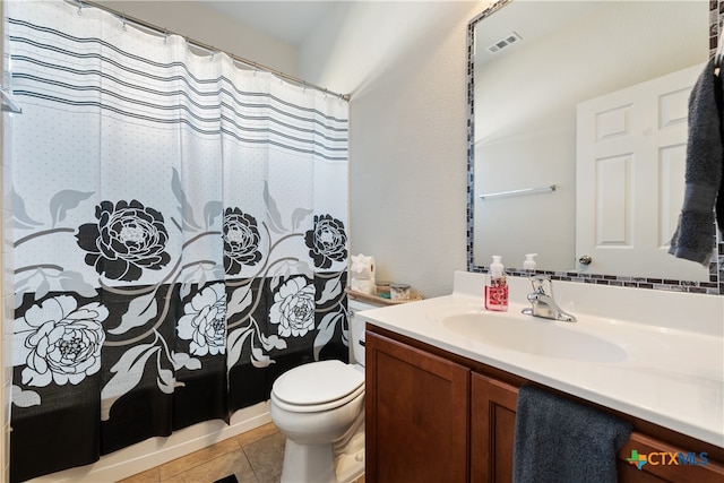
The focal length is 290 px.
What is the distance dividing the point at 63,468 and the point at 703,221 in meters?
2.11

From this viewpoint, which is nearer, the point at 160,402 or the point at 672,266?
the point at 672,266

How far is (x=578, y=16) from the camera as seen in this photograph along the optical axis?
95cm

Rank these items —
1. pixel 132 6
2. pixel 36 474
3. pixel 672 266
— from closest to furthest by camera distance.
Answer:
pixel 672 266
pixel 36 474
pixel 132 6

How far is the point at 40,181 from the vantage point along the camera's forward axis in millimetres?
1083

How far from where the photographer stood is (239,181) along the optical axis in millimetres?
1521

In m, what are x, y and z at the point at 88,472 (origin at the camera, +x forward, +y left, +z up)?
(1.22, 1.16, -0.98)

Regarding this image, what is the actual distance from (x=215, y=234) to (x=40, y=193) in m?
0.62

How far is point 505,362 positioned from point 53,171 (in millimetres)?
1647

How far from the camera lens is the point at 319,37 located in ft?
6.79

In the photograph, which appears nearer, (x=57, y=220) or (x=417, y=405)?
(x=417, y=405)

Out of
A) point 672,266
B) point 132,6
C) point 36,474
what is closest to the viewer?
point 672,266

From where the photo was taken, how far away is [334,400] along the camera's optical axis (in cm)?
112

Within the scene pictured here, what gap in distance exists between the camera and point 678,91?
2.54 ft

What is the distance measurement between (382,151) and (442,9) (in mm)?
680

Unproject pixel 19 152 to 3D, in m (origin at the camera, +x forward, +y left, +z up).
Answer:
(1.05, 1.24, 0.32)

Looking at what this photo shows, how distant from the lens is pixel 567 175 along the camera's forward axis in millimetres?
978

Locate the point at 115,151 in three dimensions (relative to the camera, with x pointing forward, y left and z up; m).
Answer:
(1.22, 1.04, 0.38)

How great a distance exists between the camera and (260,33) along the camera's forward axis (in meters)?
2.11

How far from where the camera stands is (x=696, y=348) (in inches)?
25.7

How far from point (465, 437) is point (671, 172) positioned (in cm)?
88

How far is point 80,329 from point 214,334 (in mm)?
501
